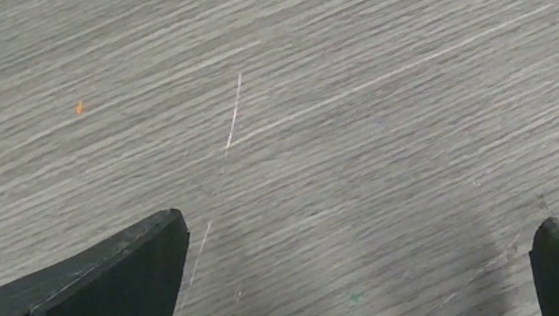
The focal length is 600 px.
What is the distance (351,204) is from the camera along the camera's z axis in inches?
7.36

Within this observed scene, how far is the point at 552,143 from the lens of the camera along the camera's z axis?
18.2 cm

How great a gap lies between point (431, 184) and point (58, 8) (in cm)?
15.3

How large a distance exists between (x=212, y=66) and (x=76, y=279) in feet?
0.394

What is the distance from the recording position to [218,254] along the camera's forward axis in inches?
7.43

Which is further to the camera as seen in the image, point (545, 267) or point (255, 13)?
point (255, 13)

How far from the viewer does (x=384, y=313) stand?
17.3 centimetres

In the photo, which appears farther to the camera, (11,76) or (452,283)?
(11,76)

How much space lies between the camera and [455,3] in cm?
20.8

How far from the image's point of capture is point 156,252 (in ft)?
0.454

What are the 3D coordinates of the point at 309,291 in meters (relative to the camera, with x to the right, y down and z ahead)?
(0.009, 0.040, 0.179)

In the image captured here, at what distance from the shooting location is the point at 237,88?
0.209 m

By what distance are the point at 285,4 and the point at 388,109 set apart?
5.7 cm

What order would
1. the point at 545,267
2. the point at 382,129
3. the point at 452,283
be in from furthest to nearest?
the point at 382,129 → the point at 452,283 → the point at 545,267

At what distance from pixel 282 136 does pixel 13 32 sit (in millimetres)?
111

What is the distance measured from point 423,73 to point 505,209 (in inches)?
2.14

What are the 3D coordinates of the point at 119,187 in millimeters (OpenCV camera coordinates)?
(-51, 10, 203)

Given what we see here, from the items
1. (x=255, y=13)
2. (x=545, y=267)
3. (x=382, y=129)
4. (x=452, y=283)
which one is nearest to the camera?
(x=545, y=267)

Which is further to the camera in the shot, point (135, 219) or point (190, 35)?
point (190, 35)

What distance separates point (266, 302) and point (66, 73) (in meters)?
0.110

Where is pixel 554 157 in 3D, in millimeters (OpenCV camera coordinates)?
(88, 0, 181)

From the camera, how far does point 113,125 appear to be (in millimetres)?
212

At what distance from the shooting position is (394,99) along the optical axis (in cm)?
19.8
